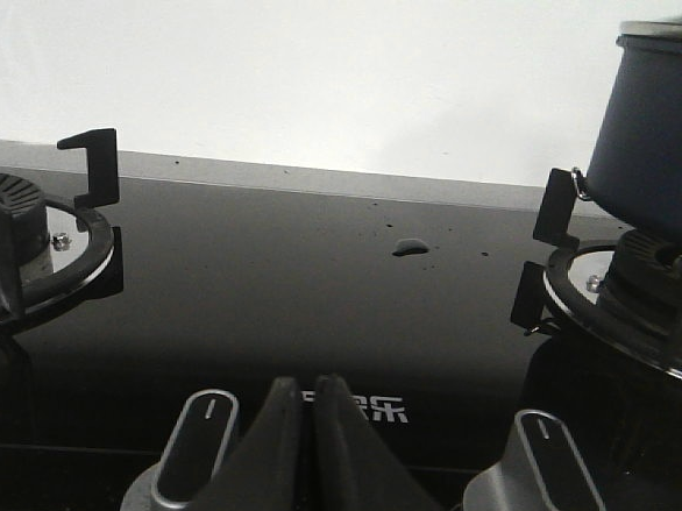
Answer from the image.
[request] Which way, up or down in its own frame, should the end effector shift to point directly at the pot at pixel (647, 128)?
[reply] Up
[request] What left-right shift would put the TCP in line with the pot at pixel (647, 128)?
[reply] 16.1 centimetres right
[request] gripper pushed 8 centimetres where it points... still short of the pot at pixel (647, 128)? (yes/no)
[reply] Yes
